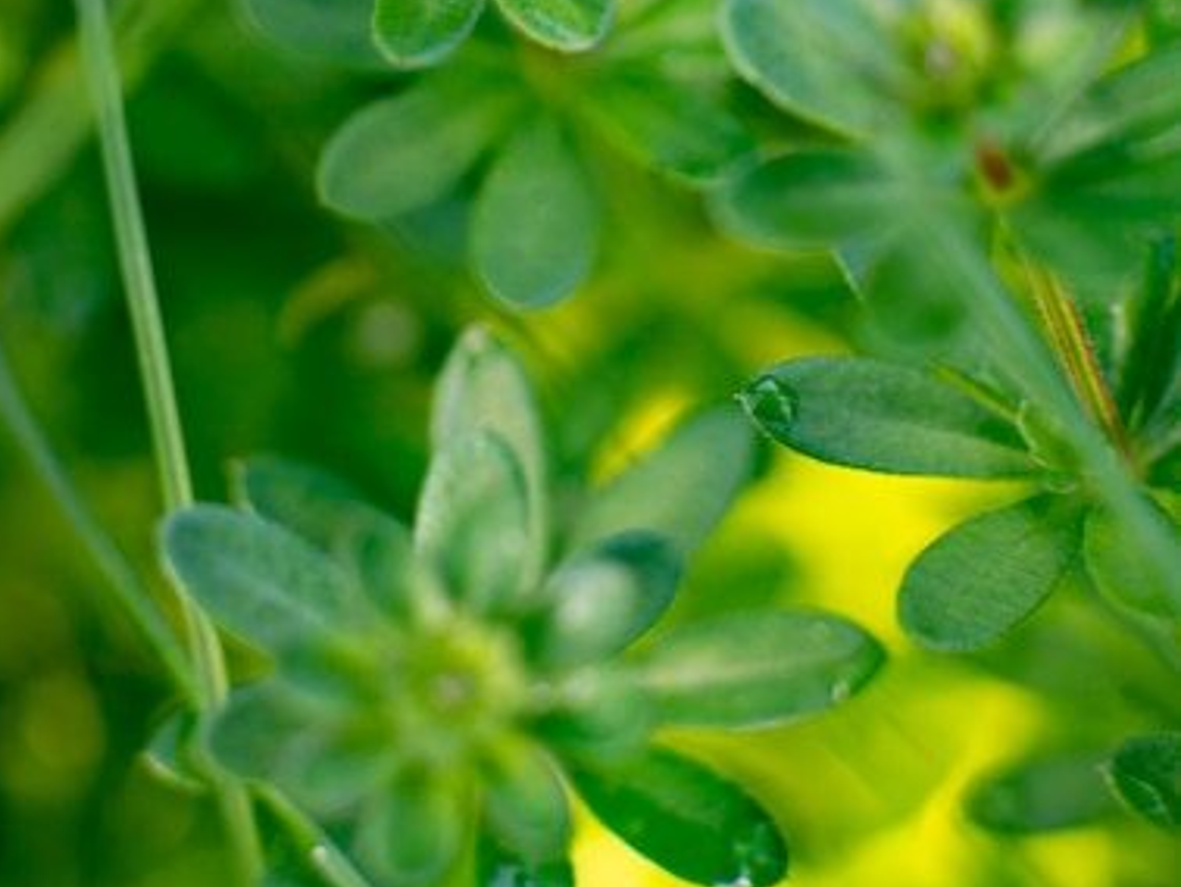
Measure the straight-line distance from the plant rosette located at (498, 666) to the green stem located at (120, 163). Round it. 0.03 meters
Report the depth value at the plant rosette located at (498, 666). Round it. 0.15 meters
